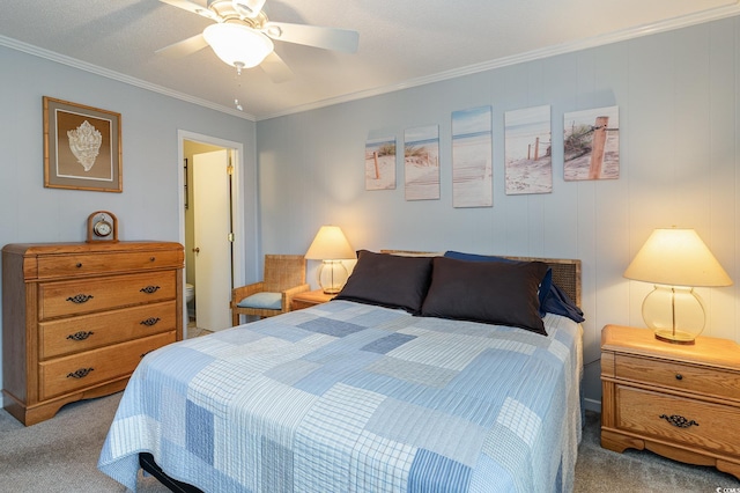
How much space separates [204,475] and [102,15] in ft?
8.51

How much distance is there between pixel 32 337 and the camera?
2.27 metres

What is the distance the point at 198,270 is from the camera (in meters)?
4.57

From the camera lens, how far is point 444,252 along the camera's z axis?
120 inches

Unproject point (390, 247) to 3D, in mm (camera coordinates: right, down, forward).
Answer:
(188, 5, 3365)

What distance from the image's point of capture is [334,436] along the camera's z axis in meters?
1.02

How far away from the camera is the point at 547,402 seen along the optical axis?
125 centimetres

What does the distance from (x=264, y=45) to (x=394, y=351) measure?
5.05 feet

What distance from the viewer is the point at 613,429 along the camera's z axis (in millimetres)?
2012

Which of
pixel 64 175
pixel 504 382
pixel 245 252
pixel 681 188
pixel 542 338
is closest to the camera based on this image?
pixel 504 382

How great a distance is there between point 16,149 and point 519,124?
3.61m

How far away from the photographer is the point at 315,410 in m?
1.12

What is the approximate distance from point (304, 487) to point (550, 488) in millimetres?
789

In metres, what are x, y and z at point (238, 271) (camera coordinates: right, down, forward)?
(-1.51, 0.29, 4.18)

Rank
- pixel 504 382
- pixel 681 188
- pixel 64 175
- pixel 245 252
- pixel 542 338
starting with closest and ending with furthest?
pixel 504 382 < pixel 542 338 < pixel 681 188 < pixel 64 175 < pixel 245 252

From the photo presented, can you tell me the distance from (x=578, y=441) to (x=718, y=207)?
5.26 ft

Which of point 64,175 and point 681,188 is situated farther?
point 64,175

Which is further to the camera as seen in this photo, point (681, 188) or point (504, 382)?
point (681, 188)

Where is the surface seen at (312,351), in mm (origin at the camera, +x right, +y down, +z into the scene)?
(-252, 460, 1596)

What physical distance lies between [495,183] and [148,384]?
2549 millimetres

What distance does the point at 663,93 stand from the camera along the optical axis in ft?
7.49

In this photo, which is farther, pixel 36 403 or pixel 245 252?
pixel 245 252

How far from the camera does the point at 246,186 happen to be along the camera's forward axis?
4.21m
